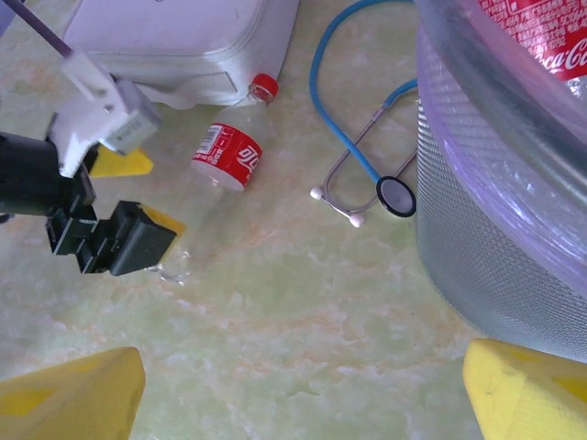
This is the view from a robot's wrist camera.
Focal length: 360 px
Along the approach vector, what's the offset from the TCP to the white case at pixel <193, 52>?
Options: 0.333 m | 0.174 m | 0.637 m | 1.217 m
0.333 m
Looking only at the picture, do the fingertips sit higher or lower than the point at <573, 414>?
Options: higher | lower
higher
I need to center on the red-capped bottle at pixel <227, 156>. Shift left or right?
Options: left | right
left
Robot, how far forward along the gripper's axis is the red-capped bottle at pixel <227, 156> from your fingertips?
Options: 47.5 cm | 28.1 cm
28.1 cm
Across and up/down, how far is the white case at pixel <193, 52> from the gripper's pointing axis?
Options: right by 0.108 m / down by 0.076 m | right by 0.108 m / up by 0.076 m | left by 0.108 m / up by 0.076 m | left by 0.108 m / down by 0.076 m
left by 0.108 m / up by 0.076 m
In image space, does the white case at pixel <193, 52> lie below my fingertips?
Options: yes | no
no
